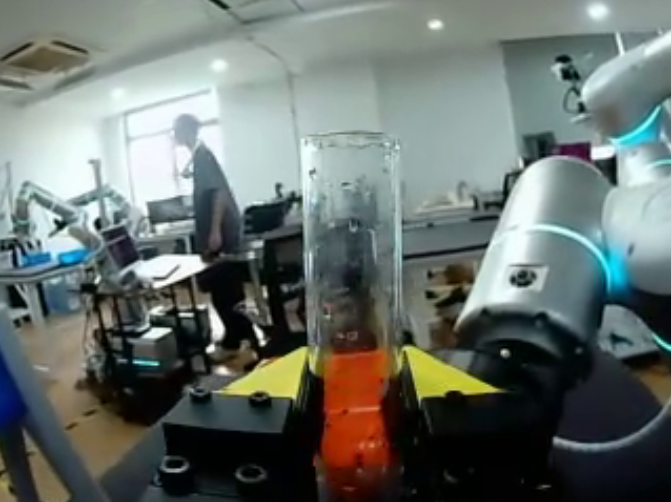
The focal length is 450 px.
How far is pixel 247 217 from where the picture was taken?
2425 millimetres

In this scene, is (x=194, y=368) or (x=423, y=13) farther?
(x=423, y=13)

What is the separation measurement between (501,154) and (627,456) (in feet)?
16.41

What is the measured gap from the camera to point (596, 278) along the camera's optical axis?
10.26 inches

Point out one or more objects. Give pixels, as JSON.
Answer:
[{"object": "tube", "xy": [352, 251]}]

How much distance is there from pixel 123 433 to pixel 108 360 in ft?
1.34

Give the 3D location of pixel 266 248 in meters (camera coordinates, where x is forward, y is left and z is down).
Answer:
(1.409, 0.219, -0.004)

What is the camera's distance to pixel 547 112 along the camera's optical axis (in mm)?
4740

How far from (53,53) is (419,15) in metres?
3.48

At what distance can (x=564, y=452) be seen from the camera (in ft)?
1.36

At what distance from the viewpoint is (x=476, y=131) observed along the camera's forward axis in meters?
4.90

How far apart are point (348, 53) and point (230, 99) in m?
1.64

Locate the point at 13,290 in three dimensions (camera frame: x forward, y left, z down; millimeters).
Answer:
(3976, 3517, 578)

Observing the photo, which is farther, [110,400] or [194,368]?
[194,368]

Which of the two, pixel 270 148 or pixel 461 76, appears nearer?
pixel 461 76

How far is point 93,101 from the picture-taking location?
15.590 ft

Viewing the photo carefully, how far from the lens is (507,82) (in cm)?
476.3

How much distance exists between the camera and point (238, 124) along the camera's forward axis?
5363 millimetres
